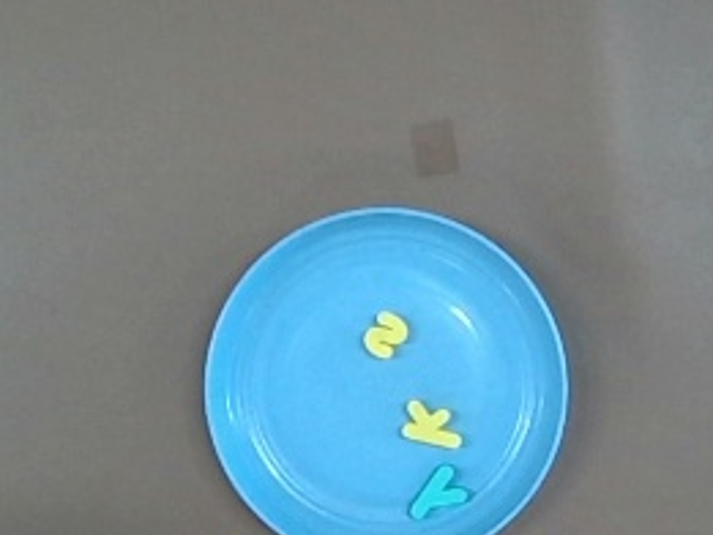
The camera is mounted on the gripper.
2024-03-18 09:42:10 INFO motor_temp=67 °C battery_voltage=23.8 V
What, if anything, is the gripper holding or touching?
No gripper is visible, and nothing is seen being held or touched.
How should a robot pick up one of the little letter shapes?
Pinch it gently by its sides
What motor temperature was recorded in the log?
67 °C
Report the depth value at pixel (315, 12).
approx. 23.9 inches
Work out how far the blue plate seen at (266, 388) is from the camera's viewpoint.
approx. 23.3 inches
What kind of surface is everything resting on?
A plain brownish-grey surface
